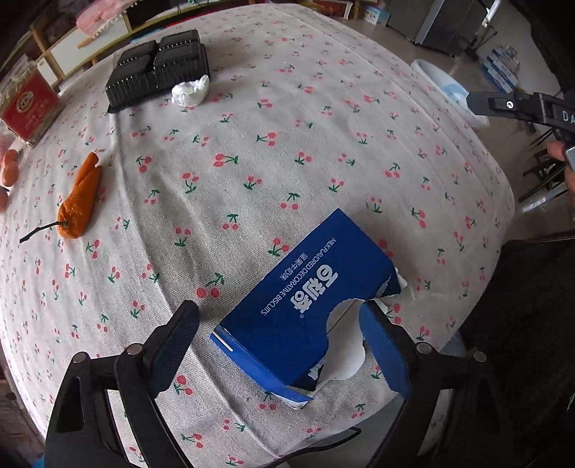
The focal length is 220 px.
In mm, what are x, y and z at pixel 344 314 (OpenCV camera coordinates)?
(34, 39, 111)

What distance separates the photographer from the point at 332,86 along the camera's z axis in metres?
0.174

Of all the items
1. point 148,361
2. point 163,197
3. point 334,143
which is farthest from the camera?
point 334,143

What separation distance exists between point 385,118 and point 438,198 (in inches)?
3.50

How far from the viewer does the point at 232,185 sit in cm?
14.1

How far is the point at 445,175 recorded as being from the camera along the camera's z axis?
157 mm

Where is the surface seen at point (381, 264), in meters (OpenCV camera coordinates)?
(0.056, 0.012, 0.113)

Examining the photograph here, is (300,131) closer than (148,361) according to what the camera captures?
No

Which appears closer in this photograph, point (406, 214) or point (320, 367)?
point (320, 367)

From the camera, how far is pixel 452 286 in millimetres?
131

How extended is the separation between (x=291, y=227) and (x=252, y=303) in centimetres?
5.5

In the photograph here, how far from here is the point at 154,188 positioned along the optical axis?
0.442 ft

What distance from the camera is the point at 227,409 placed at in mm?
101

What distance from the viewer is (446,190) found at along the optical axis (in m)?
0.153

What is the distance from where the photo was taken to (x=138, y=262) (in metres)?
0.119

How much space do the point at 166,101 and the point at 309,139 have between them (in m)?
0.145

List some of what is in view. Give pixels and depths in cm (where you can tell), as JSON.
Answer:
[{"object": "black plastic tray", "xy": [157, 68]}, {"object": "orange peel", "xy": [79, 201]}, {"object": "crumpled white tissue", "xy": [190, 90], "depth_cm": 14.7}, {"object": "torn blue biscuit box", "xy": [308, 306], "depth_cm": 10.3}, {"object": "cherry-print tablecloth", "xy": [287, 151], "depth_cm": 15.0}]

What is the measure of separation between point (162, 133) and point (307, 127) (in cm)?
12.1
